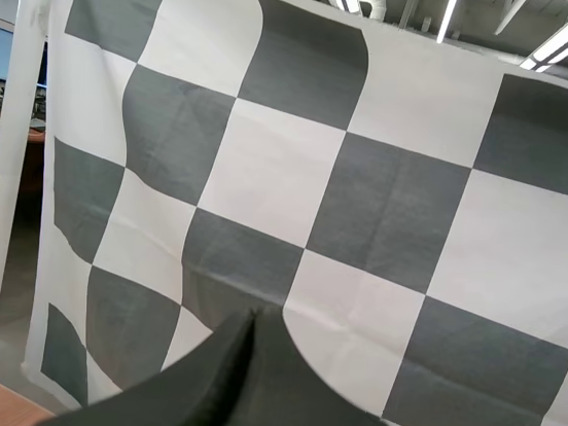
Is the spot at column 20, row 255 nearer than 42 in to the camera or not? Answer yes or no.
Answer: No
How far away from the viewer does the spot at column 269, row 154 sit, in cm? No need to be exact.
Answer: 52 cm
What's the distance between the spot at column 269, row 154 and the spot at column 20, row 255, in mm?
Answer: 2341 mm
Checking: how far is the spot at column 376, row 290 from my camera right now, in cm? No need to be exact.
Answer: 47 cm
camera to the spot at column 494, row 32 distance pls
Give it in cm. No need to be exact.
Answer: 467 cm
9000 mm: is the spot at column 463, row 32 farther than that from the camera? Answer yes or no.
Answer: No
